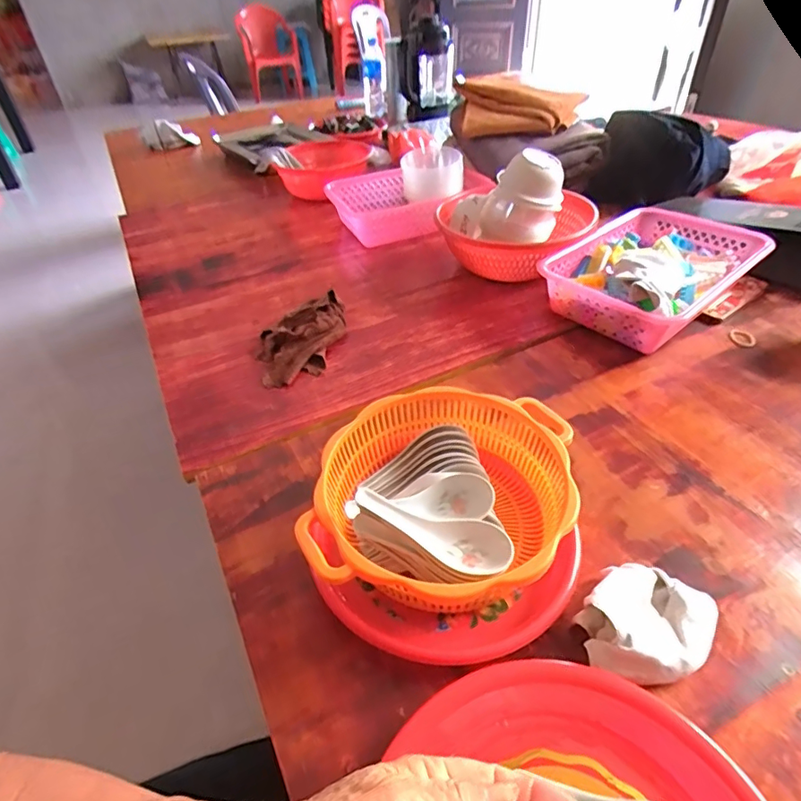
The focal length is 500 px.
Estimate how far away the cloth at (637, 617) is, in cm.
39.2
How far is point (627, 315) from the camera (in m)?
0.70
